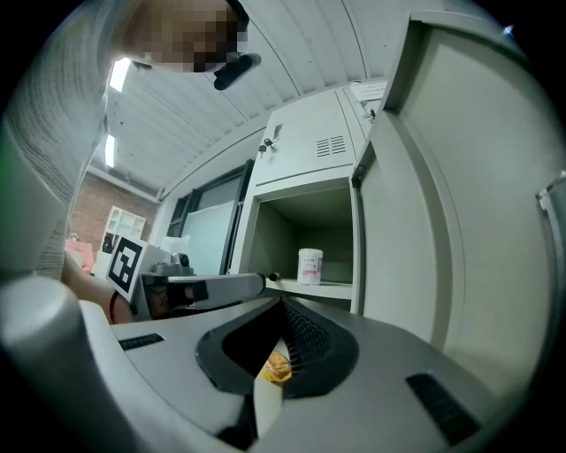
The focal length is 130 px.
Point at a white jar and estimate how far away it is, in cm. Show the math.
Pixel: (309, 264)
Edges: (309, 284), (310, 249)
Span in the image = sqrt((310 - 309)**2 + (284 - 249)**2) = 35 px
True span ~ 7.6 cm
Distance = focal length * true span / span in the image = 130 * 7.6 / 35 = 28.2 cm
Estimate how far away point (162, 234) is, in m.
2.781
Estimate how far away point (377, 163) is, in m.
0.144
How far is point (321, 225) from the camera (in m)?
0.584
